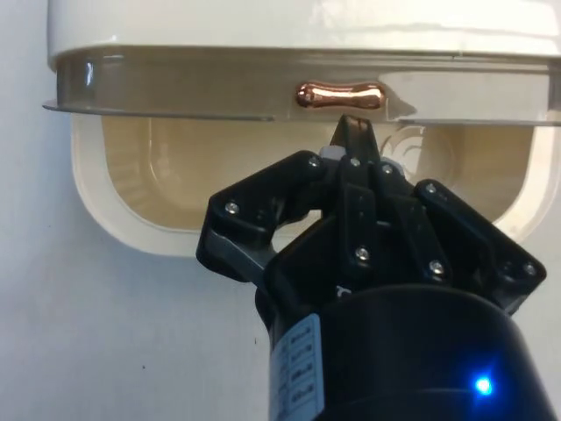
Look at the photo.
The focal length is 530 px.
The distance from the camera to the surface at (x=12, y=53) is 51.2 cm.
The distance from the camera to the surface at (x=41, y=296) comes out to 54.1 cm.
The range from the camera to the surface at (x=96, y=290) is 53.9 cm.
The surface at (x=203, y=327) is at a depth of 54.1 cm.
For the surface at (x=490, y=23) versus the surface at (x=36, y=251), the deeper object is the surface at (x=36, y=251).
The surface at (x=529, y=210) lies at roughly 39.5 cm from the camera.
